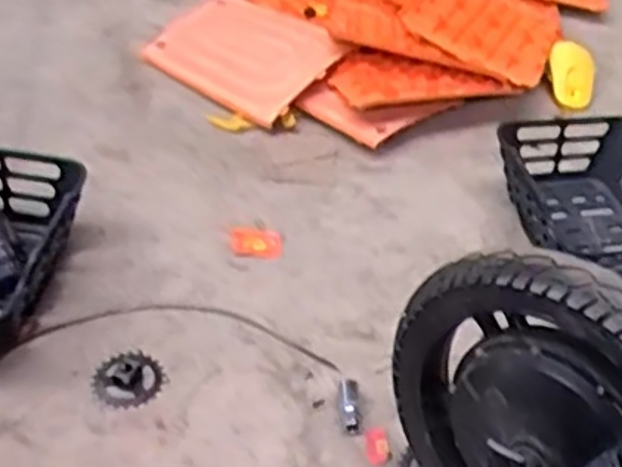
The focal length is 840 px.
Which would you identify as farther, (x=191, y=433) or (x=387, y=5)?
(x=387, y=5)

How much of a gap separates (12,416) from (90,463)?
0.11 meters

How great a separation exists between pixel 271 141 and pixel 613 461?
89.4cm

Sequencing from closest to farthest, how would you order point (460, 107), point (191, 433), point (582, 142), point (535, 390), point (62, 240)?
point (535, 390)
point (191, 433)
point (62, 240)
point (582, 142)
point (460, 107)

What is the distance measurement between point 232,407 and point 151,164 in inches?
18.70

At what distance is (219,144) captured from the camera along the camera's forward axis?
1.35 metres

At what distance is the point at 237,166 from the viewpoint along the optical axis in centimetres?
135.0

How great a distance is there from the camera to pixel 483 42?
151.7 cm

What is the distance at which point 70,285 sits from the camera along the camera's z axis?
1.14 meters

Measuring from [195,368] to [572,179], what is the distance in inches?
28.07

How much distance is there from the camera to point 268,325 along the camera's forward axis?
1124mm

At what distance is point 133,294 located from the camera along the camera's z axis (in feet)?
3.74

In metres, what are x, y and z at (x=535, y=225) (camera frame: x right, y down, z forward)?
(0.335, -0.013, 1.240)

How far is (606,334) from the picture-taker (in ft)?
2.17

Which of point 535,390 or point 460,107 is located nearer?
point 535,390

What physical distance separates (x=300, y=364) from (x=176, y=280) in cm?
21.1

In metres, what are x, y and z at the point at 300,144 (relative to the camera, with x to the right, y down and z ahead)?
(-0.016, -0.148, 1.415)

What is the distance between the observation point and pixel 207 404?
1.03 m

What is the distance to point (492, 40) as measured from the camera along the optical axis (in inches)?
60.41

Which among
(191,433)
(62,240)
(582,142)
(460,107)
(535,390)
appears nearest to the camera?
(535,390)

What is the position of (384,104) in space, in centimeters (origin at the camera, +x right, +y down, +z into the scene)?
(12.6, -21.9, 143.7)

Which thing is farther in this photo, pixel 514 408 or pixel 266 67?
pixel 266 67

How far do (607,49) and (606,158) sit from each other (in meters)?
0.41
